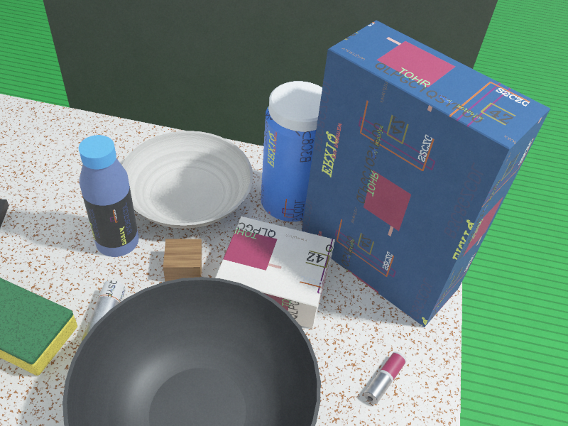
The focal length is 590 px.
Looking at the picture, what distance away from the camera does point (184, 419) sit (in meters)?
0.490

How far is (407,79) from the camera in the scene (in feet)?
1.444

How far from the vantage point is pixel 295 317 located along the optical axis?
552mm

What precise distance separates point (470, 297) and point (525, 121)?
1213mm

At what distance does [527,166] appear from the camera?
6.265 feet

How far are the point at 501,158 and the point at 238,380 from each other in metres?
0.284

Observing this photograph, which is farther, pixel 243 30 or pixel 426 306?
pixel 243 30

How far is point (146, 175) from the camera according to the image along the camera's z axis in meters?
0.662

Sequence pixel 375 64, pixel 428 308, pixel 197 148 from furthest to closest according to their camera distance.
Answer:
pixel 197 148 > pixel 428 308 > pixel 375 64

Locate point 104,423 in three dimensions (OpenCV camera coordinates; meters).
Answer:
(-0.140, 0.164, 0.463)

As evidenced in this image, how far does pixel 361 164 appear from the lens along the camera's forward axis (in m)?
0.506

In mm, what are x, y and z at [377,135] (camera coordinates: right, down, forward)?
(74, -61, 474)

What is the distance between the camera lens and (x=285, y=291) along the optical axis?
538 millimetres

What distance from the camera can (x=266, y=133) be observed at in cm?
57.5

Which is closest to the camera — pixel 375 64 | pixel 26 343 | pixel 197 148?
pixel 375 64

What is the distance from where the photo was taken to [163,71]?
99.0 cm

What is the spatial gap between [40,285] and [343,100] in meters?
0.337

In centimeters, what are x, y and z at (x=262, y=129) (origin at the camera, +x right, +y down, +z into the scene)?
(-3.8, -14.5, 103.7)

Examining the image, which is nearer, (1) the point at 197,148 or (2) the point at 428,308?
(2) the point at 428,308

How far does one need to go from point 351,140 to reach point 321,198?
87mm

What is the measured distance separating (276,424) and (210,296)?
12.1 cm

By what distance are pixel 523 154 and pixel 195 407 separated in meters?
0.332
